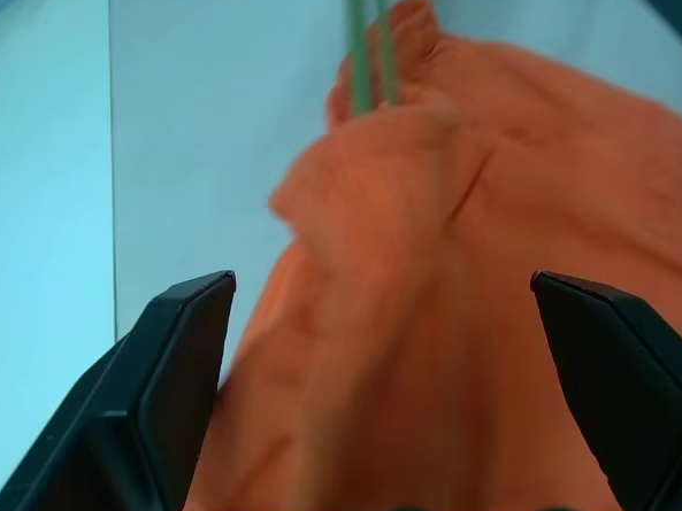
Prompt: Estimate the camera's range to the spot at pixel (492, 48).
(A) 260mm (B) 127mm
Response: A

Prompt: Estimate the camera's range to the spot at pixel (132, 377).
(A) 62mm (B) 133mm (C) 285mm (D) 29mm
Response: A

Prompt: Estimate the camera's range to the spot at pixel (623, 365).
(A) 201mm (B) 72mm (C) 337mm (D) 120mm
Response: B

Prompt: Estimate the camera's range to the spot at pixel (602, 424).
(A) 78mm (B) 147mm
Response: A

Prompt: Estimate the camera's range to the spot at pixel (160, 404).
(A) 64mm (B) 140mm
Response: A

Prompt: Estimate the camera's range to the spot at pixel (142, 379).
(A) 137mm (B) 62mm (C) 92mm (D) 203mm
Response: B

